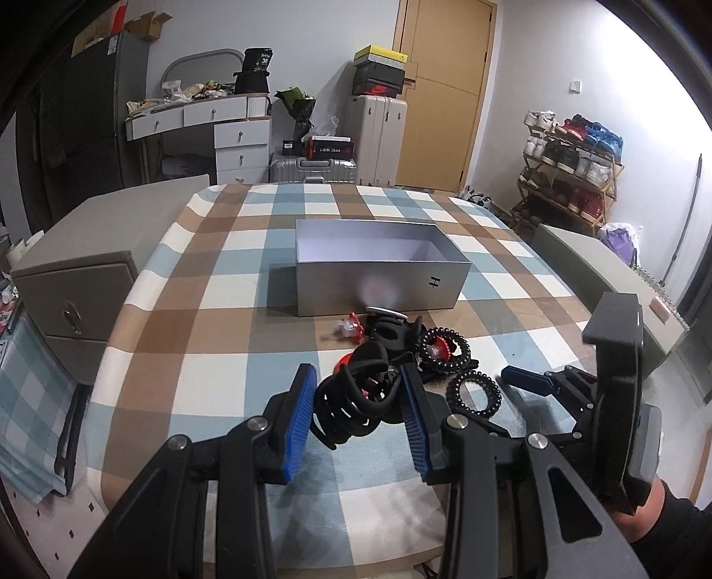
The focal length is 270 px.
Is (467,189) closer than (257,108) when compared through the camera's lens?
No

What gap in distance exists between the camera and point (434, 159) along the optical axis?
213.7cm

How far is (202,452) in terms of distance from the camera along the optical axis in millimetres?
65

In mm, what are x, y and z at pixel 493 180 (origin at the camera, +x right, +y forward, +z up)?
(1211, 2033, 1094)

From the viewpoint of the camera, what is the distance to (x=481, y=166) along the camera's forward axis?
2.143 metres

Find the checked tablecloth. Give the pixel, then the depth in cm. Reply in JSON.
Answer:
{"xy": [213, 321], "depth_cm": 25.3}

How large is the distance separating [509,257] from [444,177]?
2.189 metres

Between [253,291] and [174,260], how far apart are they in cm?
15.2

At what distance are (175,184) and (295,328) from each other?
1.610ft

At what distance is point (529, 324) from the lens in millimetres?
311

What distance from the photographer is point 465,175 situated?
226.7 cm

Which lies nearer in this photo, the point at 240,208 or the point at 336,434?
the point at 336,434

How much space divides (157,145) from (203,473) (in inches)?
91.13

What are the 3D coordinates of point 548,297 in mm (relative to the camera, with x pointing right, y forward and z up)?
(312, 368, 11)

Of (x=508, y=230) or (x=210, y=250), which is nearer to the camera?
(x=210, y=250)

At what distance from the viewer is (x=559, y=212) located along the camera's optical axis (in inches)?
50.97

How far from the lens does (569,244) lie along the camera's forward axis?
0.463 meters

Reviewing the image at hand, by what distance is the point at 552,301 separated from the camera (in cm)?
36.3
